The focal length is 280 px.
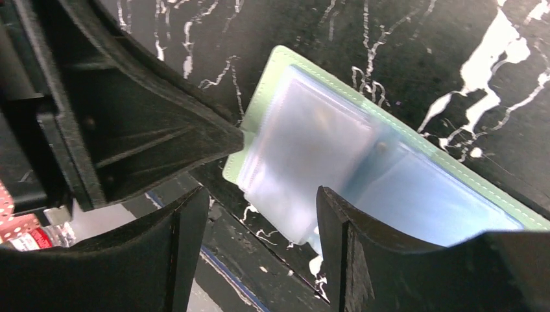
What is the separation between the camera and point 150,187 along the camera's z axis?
0.455 ft

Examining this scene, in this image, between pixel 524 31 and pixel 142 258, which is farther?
pixel 524 31

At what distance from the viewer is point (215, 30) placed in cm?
18.7

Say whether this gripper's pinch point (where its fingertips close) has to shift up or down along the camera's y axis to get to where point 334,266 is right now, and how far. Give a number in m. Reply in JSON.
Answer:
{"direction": "down", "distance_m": 0.023}

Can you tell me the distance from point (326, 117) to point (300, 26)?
52 millimetres

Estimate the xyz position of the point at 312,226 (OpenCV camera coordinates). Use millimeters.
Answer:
(24, 44, 183)

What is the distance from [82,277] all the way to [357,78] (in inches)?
5.45

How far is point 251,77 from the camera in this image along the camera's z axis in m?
0.183

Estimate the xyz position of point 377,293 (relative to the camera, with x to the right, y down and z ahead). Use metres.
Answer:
(0.024, 0.031, 0.065)

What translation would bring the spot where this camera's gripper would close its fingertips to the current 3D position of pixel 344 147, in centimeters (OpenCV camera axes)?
(4.6, -2.4, 0.5)

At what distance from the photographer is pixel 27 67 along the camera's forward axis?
3.64 inches

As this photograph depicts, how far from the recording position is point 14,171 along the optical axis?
9.8 cm

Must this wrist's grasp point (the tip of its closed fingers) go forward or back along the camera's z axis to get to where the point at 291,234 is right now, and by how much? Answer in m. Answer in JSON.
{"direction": "forward", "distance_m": 0.045}

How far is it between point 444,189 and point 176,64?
0.199 metres

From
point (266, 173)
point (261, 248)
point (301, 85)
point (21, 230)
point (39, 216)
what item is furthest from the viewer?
point (21, 230)

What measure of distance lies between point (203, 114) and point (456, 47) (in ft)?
0.383

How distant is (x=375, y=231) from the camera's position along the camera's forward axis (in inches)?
3.27

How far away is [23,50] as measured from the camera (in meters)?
0.089

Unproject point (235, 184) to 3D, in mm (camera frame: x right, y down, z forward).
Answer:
(-32, 20, 223)

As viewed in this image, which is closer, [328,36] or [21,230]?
[328,36]

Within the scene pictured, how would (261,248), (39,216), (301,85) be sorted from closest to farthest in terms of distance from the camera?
(39,216)
(301,85)
(261,248)

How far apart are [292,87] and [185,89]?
0.198 feet

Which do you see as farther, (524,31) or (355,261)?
(524,31)

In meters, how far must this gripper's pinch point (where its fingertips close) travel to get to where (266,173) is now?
0.041

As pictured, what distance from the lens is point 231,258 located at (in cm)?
26.2

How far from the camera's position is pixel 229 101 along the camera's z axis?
0.654 feet

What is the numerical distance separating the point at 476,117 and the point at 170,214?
13.4 centimetres
